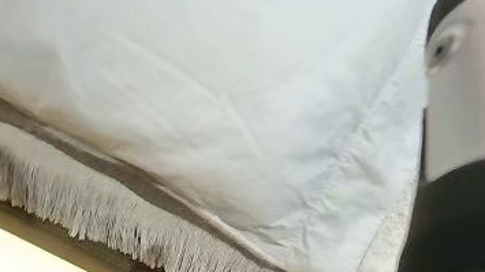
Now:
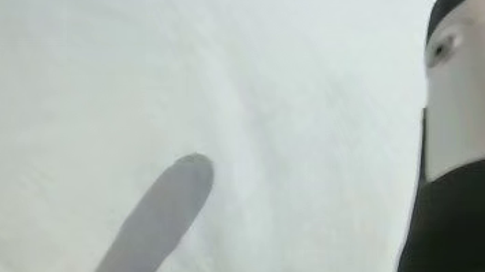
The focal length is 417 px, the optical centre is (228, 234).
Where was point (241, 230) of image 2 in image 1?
out of view
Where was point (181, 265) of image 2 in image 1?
[111, 6]
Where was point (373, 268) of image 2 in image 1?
out of view
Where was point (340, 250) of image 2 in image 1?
out of view
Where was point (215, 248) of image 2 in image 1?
out of view
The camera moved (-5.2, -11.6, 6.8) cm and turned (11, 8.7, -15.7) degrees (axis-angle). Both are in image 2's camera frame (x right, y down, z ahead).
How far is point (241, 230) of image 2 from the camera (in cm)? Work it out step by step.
Match in image 1: out of view, so can't triangulate
Depth ≈ 18.5 cm
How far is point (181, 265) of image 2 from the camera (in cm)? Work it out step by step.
Match in image 1: (111, 6)
Lens distortion: small
Without the rotation = (111, 6) rotated by (-11, -8.7, 15.7) degrees = (108, 64)
Shift in y = 64 − 265 = -201 px
Pixels from centre = 64 − 234 = -170 px
Depth = (focal length × move down − pixels from centre × move ahead) ÷ shift = (417 × (-11.6) − (-170) × 6.8) ÷ (-201) = (-4837.2 − (-1156)) ÷ (-201) = -3681.2 ÷ (-201) = 18.3 cm
